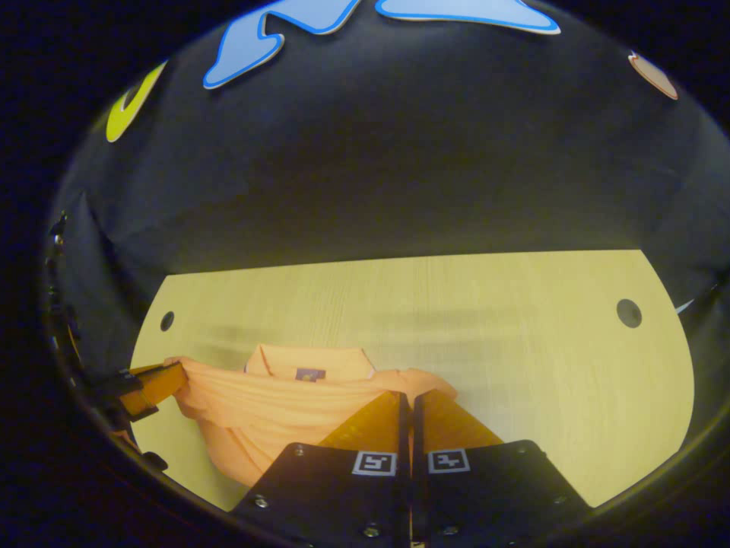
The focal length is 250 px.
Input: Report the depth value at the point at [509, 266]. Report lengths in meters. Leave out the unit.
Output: 0.331
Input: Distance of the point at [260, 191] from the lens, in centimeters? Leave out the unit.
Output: 30.9
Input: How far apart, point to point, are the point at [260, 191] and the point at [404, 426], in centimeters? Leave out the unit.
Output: 34.8
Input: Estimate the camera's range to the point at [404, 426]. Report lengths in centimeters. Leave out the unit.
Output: 8.9
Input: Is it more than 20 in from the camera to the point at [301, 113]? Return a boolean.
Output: False
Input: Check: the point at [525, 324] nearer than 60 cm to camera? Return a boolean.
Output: True
